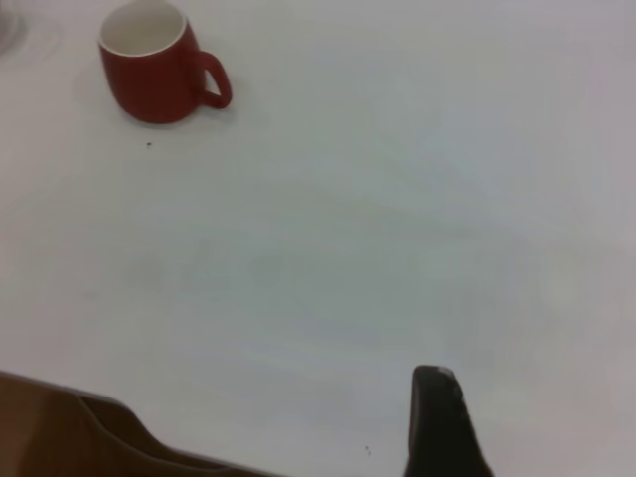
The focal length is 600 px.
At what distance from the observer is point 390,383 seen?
0.48 metres

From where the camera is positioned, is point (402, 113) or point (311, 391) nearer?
point (311, 391)

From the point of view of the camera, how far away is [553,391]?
47.2 cm

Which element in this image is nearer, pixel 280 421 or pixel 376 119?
pixel 280 421

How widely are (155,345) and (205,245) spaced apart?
0.10m

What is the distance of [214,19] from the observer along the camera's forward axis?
2.260 ft

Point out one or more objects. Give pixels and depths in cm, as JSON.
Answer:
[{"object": "red cup", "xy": [155, 75], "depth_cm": 54.6}]

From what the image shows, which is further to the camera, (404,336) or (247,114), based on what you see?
(247,114)

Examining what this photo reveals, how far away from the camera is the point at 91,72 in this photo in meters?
0.65

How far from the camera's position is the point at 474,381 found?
0.48 m

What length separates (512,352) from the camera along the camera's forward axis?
0.49 m

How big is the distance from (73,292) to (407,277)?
288 mm

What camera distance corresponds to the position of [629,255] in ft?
1.74

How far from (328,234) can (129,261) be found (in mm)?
178

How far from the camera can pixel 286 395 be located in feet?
1.56

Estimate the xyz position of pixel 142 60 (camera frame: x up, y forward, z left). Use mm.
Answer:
(160, 529, 148)

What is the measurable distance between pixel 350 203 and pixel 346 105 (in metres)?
0.12

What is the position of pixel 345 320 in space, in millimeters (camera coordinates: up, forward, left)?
(-64, 505, -27)
